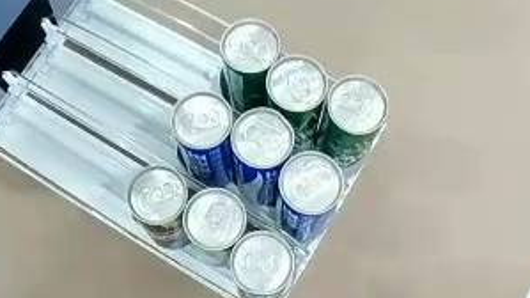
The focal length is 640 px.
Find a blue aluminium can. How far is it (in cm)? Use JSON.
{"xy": [261, 133], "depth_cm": 51.2}
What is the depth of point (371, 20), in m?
0.681
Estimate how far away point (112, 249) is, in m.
0.647
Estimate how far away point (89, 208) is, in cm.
65.7
